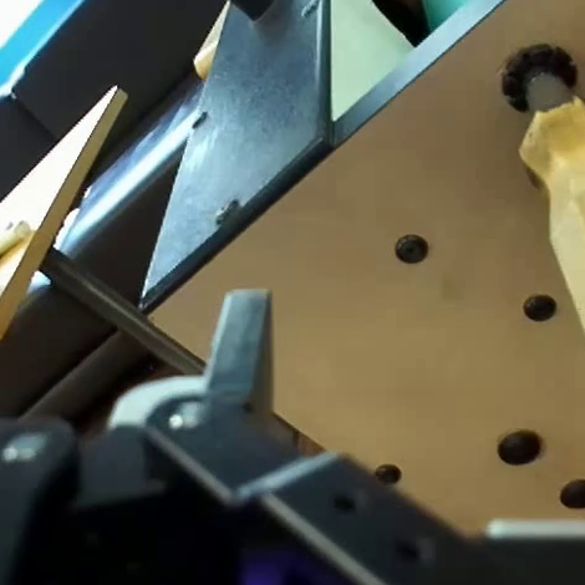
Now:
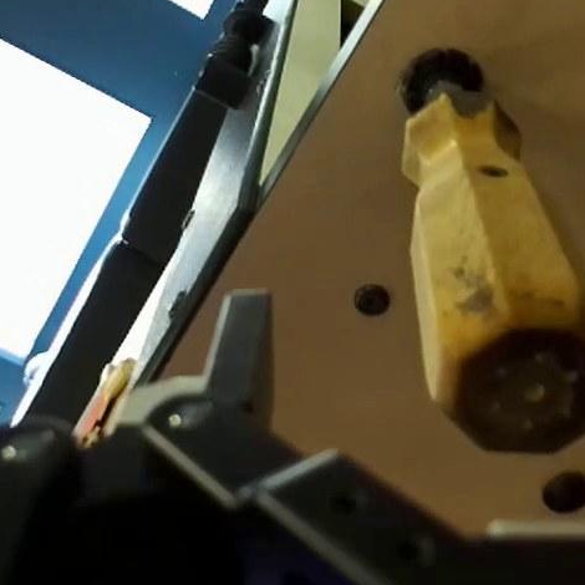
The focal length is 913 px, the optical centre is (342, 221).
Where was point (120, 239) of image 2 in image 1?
[9, 92]
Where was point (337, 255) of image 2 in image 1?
[395, 204]
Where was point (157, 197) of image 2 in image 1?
[59, 59]
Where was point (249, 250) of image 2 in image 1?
[318, 181]
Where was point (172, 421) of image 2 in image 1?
on the gripper
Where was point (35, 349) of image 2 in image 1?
out of view
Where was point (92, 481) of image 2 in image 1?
on the gripper
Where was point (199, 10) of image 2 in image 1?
out of view
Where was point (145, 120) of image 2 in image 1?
out of view
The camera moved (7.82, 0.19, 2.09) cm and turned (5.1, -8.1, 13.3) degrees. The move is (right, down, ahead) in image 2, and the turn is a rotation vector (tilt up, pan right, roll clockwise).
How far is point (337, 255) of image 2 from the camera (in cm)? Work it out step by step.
In image 1: (395, 204)
Lens distortion: small
With the camera's turn undone = (395, 204) rotated by (-5.1, 8.1, -13.3) degrees = (530, 258)
Parallax in x = 530 - 337 = 193 px
Pixels from centre = 530 - 342 = 188 px
Depth = (focal length · move right - pixels from centre · move ahead) / parallax = (913 · 7.82 - 188 · 2.09) / 193 = (7139.66 - 392.92) / 193 = 6746.74 / 193 = 35.0 cm
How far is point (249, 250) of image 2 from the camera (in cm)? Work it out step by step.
In image 1: (318, 181)
Lens distortion: small
With the camera's turn undone = (318, 181) rotated by (-5.1, 8.1, -13.3) degrees = (447, 253)
Parallax in x = 447 - 249 = 198 px
Pixels from centre = 447 - 342 = 105 px
Depth = (focal length · move right - pixels from centre · move ahead) / parallax = (913 · 7.82 - 105 · 2.09) / 198 = (7139.66 - 219.45) / 198 = 6920.21 / 198 = 35.0 cm
